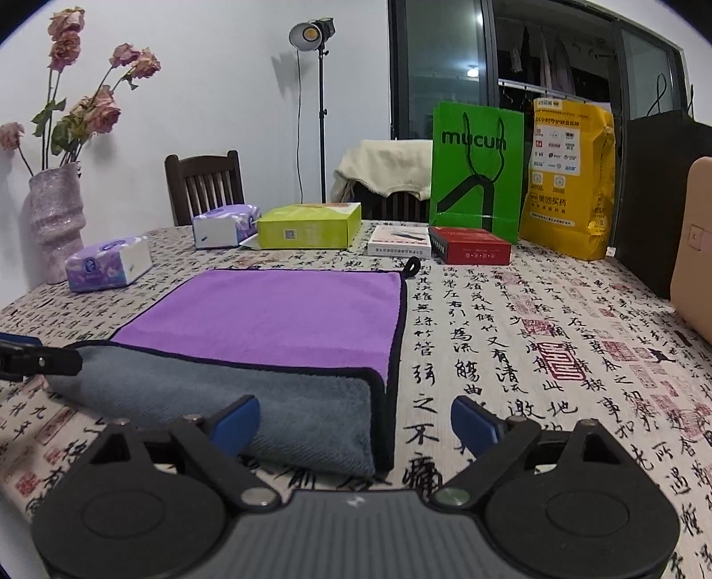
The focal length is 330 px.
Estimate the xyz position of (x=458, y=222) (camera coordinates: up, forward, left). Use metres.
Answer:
(0.187, 0.589, -0.190)

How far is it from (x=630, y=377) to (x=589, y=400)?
0.07 m

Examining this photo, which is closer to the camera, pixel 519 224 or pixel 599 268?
pixel 599 268

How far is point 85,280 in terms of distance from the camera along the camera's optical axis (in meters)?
0.39

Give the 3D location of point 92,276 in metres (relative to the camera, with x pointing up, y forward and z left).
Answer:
(0.070, 0.390, 0.416)

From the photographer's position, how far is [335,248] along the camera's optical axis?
531 millimetres

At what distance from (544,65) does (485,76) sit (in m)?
1.42

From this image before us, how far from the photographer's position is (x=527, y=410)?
7.58 inches

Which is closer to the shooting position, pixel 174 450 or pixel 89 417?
pixel 174 450

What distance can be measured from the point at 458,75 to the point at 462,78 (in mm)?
31

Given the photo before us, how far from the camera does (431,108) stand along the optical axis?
1754 mm

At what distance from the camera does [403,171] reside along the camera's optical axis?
132.9 cm

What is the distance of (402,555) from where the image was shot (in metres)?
0.04

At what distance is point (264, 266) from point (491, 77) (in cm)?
203.5

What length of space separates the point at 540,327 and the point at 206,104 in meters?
1.31

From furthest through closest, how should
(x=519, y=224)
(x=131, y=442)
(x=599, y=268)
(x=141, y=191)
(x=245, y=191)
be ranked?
(x=245, y=191) > (x=141, y=191) > (x=519, y=224) > (x=599, y=268) > (x=131, y=442)

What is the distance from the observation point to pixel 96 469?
50 millimetres

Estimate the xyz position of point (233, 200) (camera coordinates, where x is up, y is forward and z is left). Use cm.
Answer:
(49.9, 123.7, 51.4)

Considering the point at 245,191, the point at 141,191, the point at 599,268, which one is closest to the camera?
the point at 599,268

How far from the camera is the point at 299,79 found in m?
1.58

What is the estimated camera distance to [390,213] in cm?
142.2

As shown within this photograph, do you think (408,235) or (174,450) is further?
(408,235)

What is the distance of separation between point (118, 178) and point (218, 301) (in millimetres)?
720
